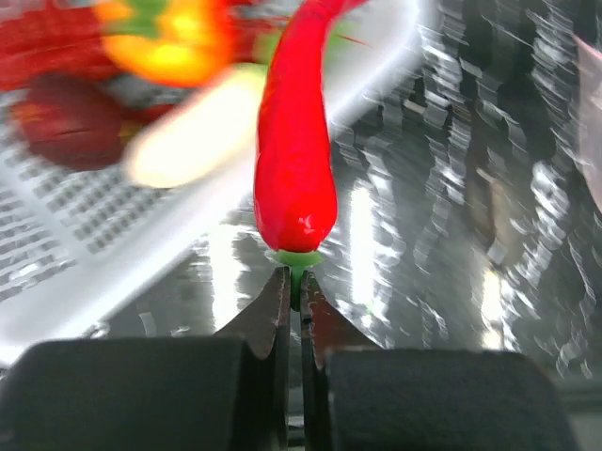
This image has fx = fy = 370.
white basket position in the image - column 56, row 244
